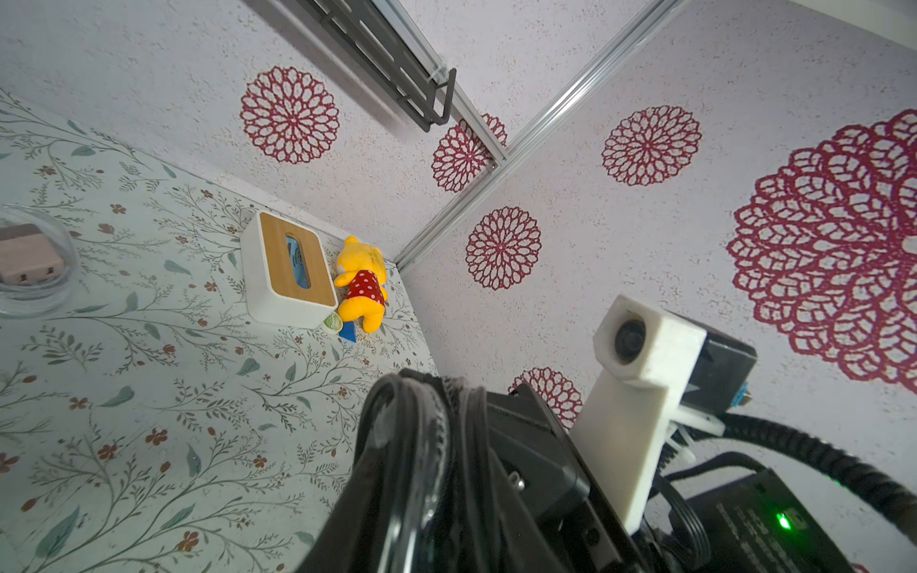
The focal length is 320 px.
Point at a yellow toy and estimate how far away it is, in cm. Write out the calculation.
Pixel: (361, 265)
Edge pixels: (356, 318), (367, 245)
Size in pixels = √((367 − 356)² + (318 − 245)²) = 74 px
Real size ≈ 15.9 cm
Depth = focal length × real size ÷ size in pixels = 320 × 15.9 ÷ 74 = 68.8 cm
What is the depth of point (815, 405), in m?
0.478
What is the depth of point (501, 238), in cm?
83.6
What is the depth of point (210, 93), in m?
0.515
